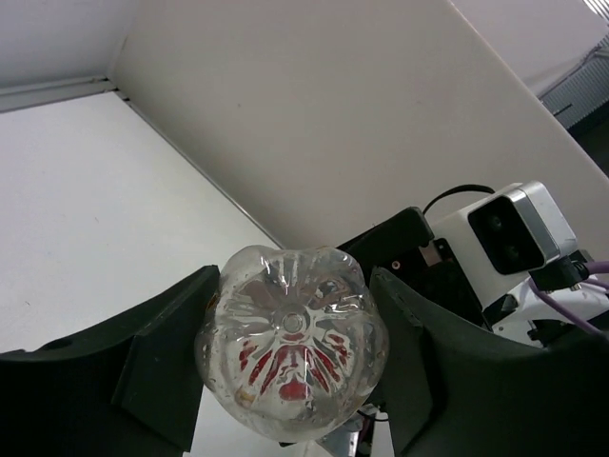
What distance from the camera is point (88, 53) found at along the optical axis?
2.423ft

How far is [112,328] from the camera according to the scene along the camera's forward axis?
0.086m

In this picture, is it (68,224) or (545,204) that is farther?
(68,224)

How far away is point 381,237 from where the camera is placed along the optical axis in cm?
22.1

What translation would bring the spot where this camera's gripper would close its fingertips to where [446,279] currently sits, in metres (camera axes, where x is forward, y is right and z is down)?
(0.071, 0.089, 0.011)

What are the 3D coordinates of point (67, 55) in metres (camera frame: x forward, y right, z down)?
(0.696, -0.455, -0.327)

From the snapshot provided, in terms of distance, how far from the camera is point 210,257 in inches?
26.99

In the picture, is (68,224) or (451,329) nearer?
(451,329)

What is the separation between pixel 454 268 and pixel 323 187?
0.629 metres

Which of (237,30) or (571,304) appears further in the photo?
(237,30)

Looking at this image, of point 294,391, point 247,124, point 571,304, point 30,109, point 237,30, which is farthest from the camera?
point 247,124

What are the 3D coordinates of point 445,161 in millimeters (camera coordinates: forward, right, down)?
(737, 273, -134)

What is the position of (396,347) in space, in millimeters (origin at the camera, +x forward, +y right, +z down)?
(103, 24, 33)

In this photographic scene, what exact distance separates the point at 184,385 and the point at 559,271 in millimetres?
190

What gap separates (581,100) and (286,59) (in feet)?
2.617

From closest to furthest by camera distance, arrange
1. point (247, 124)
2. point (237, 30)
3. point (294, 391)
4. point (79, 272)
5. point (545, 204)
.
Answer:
1. point (294, 391)
2. point (545, 204)
3. point (79, 272)
4. point (237, 30)
5. point (247, 124)

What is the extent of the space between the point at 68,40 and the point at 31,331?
21.18 inches

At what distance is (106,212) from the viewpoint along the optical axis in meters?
0.589

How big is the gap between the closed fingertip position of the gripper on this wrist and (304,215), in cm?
73.3

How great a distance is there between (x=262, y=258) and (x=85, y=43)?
809 millimetres

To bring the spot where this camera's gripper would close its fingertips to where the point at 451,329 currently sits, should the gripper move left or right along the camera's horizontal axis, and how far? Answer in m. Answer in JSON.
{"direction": "right", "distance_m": 0.038}

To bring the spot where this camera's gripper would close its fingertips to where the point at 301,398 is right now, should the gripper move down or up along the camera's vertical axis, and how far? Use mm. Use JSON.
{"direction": "down", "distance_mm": 29}

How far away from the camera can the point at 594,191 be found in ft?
2.260

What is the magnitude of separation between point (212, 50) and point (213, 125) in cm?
15.3

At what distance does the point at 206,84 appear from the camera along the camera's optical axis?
79.5 centimetres

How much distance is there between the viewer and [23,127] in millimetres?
581

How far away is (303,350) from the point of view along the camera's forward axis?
108mm
